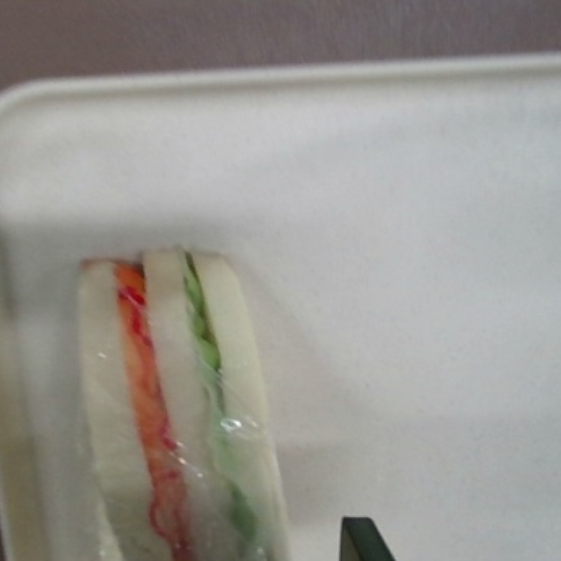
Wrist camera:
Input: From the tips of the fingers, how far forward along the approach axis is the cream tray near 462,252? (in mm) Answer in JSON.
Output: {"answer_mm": 48}
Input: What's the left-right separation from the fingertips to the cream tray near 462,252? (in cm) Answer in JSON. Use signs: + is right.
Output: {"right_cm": 9.4}
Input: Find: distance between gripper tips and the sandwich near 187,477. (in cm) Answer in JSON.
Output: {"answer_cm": 1.8}
